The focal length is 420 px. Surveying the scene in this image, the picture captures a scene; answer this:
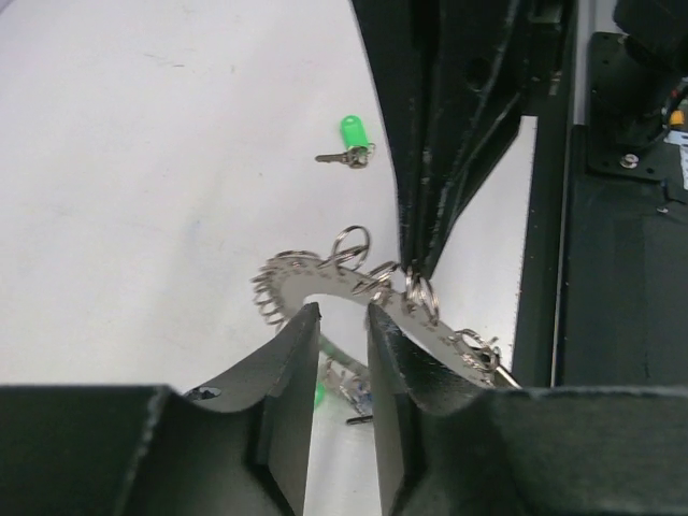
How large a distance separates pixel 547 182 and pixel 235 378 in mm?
405

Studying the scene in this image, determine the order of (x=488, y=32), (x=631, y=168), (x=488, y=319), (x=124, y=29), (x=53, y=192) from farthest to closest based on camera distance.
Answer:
(x=124, y=29) → (x=53, y=192) → (x=631, y=168) → (x=488, y=319) → (x=488, y=32)

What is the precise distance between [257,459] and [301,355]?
46 mm

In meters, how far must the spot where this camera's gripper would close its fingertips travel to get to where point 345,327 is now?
0.201

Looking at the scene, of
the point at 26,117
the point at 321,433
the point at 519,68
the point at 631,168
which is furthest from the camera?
the point at 26,117

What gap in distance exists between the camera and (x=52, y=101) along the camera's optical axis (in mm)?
480

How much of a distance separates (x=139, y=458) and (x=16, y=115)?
0.598 m

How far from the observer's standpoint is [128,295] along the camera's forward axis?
1.211ft

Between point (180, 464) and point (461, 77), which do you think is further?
point (461, 77)

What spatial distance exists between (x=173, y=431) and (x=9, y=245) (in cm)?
47.4

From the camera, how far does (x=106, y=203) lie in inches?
16.30

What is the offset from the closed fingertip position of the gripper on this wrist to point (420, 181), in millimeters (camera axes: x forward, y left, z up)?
(1, -28, 47)

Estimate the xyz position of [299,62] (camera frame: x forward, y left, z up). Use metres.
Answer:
(0.487, 0.055, 0.234)

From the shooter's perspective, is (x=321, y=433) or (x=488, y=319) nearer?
(x=321, y=433)

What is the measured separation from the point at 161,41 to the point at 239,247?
1.048ft

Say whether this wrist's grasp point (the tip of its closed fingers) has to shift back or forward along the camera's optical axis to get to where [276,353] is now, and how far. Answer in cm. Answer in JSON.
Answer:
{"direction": "back", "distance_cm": 5.0}

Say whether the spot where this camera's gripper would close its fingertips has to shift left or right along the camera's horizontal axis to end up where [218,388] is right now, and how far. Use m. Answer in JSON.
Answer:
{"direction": "left", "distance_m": 0.022}

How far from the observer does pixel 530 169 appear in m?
0.412

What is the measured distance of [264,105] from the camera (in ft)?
1.510

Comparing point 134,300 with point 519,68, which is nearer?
point 519,68

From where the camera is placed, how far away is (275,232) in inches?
15.36

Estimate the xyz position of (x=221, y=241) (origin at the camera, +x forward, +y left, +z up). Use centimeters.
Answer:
(38.9, 11.5, 2.2)

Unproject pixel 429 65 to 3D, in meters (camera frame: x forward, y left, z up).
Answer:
(0.132, -0.026, 0.063)

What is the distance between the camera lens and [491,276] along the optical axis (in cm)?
36.4

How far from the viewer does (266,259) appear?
378mm

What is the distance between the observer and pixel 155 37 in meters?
0.520

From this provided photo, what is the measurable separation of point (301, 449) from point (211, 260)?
0.991ft
